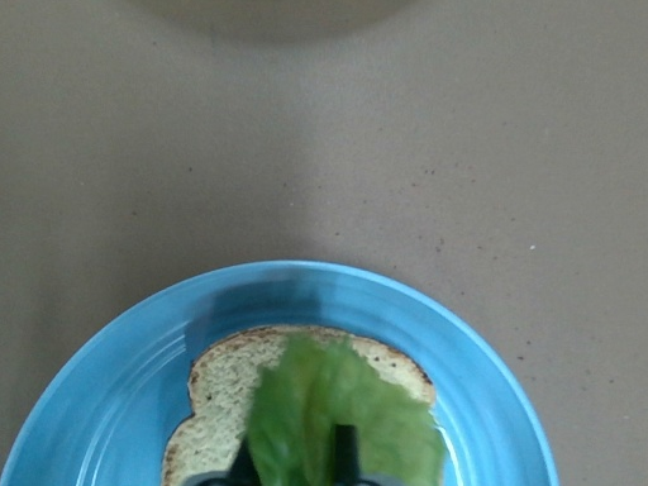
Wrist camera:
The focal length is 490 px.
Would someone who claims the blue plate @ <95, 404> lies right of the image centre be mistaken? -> yes
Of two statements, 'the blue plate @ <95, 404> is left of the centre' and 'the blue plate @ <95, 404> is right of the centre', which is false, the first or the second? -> the second
